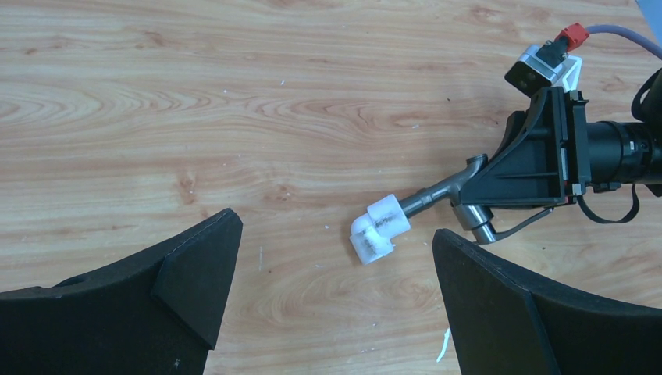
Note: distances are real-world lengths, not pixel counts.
distance from the spot at (511,124) to the spot at (80,255): 41.5 cm.
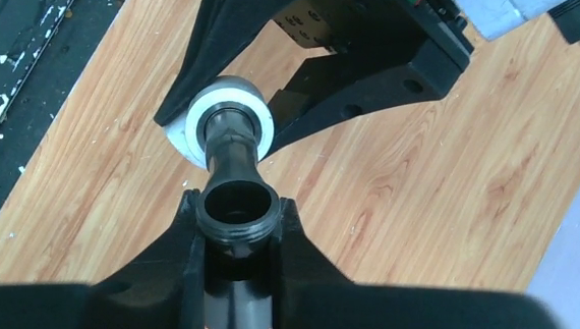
distance from the spot at (91,105) to the spot at (224,281): 36.4 cm.
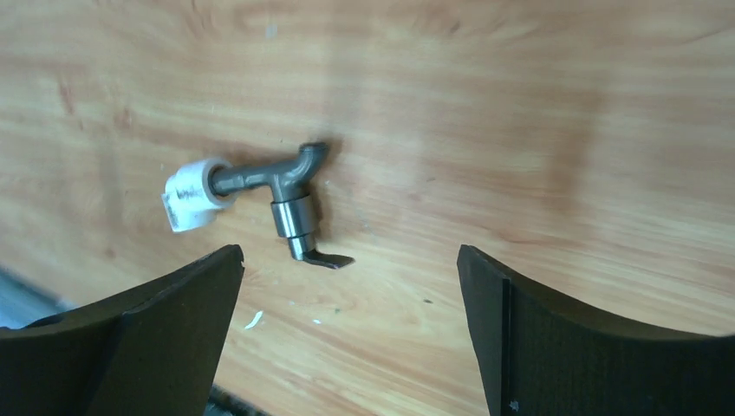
distance from the spot at (222,295) to the spot at (480,393): 20.0 cm.
